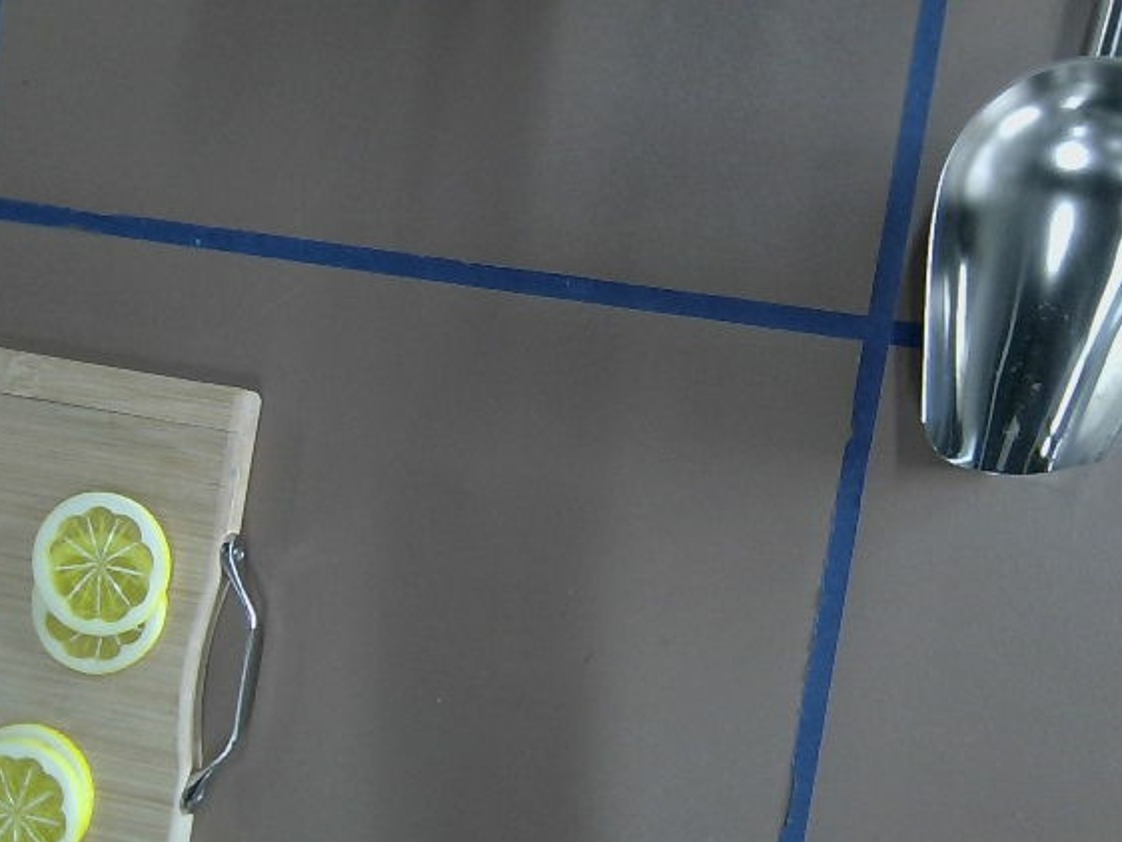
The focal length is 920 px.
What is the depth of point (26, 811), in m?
0.383
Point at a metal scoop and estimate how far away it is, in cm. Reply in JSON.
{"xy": [1057, 268], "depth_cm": 33.2}
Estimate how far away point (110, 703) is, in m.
0.387
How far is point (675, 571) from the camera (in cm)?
38.0
